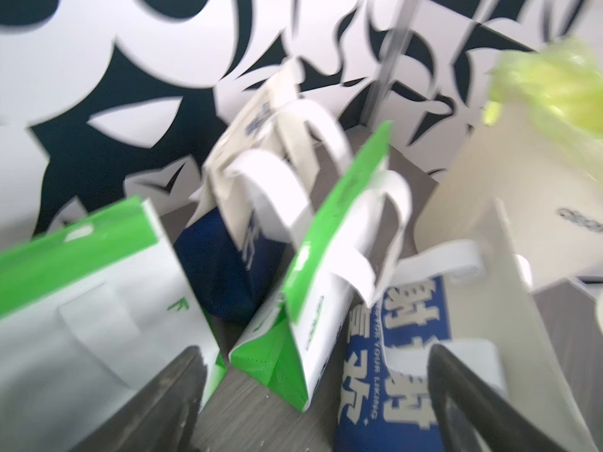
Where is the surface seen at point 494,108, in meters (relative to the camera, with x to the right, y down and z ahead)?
(0.255, -0.146, 0.320)

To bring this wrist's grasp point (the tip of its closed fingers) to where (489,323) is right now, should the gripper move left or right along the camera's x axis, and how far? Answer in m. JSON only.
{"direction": "right", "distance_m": 0.141}

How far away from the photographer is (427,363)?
9.6 cm

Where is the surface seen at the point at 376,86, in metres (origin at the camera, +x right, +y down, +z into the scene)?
(0.211, -0.367, 0.690)

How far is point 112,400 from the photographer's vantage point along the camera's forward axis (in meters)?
0.180

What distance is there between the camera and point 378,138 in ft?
0.721

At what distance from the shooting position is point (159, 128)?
39.2 cm

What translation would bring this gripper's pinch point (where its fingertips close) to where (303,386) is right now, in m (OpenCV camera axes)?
(-0.002, 0.082, 0.125)

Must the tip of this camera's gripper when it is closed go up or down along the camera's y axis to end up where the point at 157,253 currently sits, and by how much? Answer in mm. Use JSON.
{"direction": "up", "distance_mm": 30}

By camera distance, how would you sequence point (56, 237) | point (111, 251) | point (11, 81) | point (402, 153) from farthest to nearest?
point (402, 153) → point (11, 81) → point (111, 251) → point (56, 237)

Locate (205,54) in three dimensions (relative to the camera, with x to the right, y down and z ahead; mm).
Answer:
(-140, -236, 368)

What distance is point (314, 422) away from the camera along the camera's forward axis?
0.317 m

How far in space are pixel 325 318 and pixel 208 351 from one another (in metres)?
0.121

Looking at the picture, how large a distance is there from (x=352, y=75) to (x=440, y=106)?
23.2 cm

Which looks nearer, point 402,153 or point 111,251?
point 111,251

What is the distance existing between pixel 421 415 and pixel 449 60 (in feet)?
2.161

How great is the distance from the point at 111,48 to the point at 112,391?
1.103 feet

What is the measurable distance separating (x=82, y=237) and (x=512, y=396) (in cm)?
27.4

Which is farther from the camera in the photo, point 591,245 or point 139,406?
point 591,245

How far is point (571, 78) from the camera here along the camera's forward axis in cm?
34.9

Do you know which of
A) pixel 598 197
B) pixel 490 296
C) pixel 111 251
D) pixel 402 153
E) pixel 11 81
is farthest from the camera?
pixel 402 153

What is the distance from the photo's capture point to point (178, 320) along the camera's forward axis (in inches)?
8.16

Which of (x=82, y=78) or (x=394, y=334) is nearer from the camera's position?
(x=394, y=334)

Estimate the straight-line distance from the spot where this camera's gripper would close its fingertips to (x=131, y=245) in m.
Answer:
0.137

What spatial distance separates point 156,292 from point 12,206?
1.006ft

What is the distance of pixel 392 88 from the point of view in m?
0.683

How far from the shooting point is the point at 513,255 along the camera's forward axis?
0.193m
